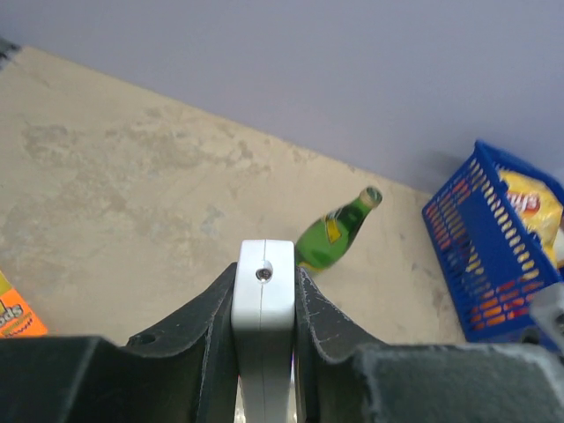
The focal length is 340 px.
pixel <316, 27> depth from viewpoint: 57.0cm
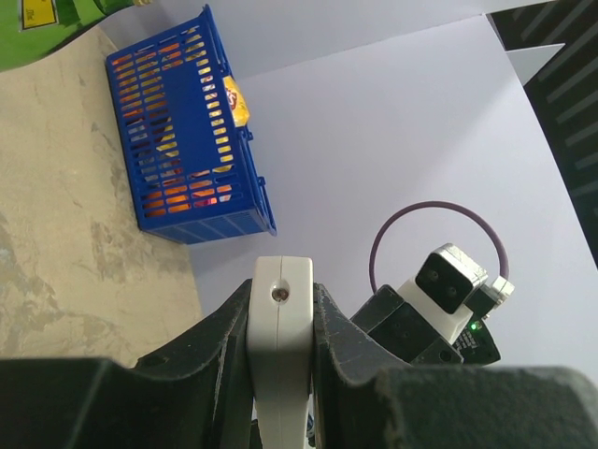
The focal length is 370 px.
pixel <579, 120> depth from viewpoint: 281.8cm
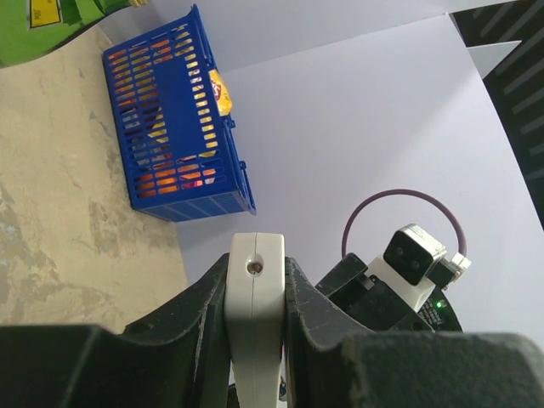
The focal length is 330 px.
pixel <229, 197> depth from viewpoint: 62.0cm
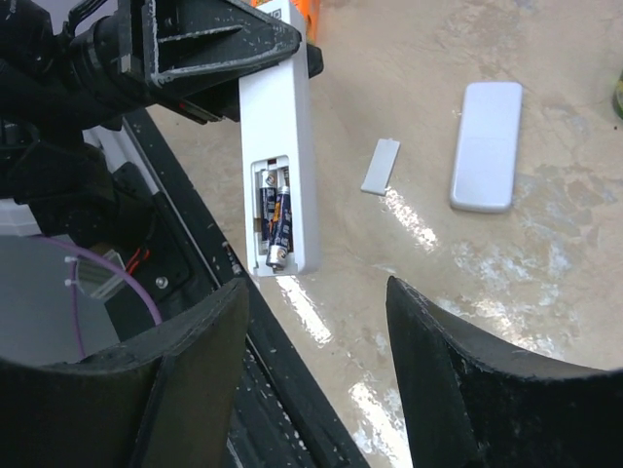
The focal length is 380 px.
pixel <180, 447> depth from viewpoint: 7.8cm
